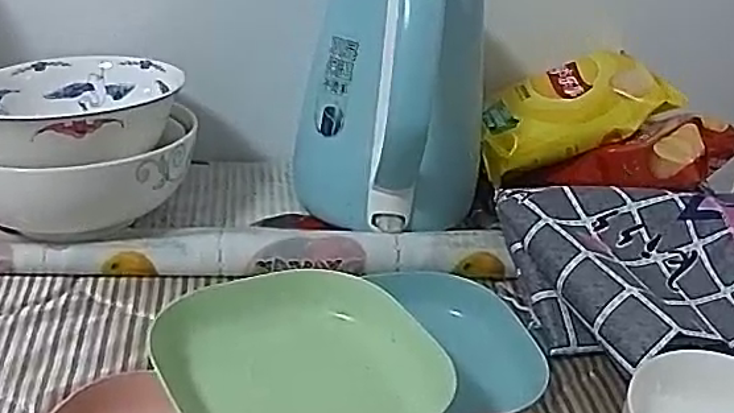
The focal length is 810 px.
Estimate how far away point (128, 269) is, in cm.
52.3
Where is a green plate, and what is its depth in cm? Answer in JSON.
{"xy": [302, 376], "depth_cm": 42.7}
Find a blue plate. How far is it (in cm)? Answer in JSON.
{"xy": [481, 350], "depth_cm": 50.9}
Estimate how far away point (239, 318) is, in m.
0.44
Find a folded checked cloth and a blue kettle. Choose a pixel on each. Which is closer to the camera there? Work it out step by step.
Folded checked cloth: at (692, 284), depth ≈ 56.1 cm
Blue kettle: at (395, 93), depth ≈ 49.9 cm
Comparison: 49.9 < 56.1
Closer: blue kettle
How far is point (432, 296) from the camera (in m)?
0.53
